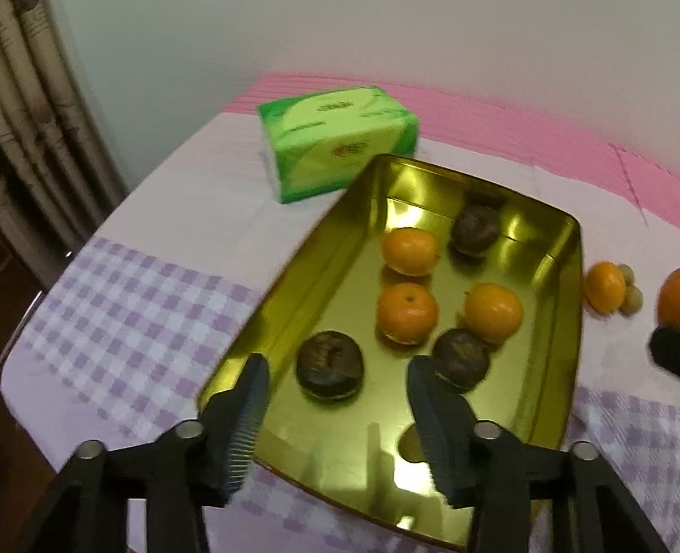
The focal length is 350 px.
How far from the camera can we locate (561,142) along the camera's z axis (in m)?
0.368

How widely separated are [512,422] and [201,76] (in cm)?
71.4

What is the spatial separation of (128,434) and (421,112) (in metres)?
0.456

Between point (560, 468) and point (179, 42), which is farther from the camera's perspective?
point (179, 42)

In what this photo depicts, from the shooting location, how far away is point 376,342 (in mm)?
223

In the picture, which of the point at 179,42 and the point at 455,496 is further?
the point at 179,42

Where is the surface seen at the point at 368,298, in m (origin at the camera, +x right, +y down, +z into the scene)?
(0.020, 0.015, 0.243)

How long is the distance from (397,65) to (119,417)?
0.529m

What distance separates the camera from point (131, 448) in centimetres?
7.0

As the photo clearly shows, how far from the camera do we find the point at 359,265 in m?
0.260

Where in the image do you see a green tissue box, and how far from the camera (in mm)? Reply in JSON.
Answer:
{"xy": [338, 150], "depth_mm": 278}

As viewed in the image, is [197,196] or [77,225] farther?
[77,225]

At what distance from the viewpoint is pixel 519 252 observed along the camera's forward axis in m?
0.260

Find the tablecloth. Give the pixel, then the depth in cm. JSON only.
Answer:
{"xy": [125, 308], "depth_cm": 24.5}

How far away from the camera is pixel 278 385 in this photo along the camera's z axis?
0.207 meters

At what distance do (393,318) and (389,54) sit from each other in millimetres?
411

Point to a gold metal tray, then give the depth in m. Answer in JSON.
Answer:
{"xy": [335, 239], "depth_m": 0.249}

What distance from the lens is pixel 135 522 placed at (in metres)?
0.150

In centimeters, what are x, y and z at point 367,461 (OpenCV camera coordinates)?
(1.6, 10.5, 17.8)

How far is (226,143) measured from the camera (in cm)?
37.7
